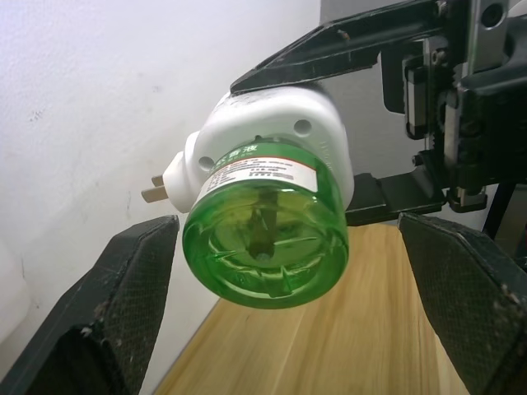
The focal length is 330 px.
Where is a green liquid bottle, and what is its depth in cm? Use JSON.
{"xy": [266, 234], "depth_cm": 8.7}
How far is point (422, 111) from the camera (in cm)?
13.3
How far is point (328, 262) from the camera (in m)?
0.088
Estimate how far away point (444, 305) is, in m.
0.078
